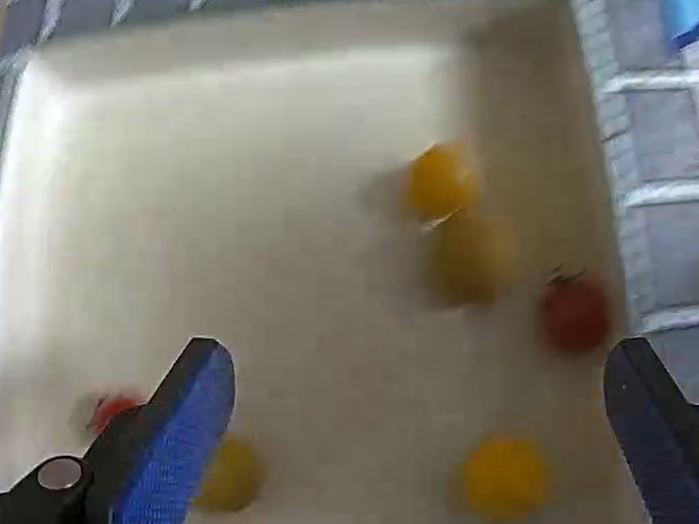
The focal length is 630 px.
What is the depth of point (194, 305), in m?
0.19
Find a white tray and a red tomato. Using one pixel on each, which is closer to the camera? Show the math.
White tray: at (250, 57), depth ≈ 21.8 cm
Red tomato: at (575, 312), depth ≈ 16.9 cm
Depths: 16.9 < 21.8
Closer to the camera: red tomato
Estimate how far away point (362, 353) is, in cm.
18.4
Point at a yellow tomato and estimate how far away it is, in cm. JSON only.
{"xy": [440, 177], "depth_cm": 18.4}
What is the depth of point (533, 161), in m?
0.20
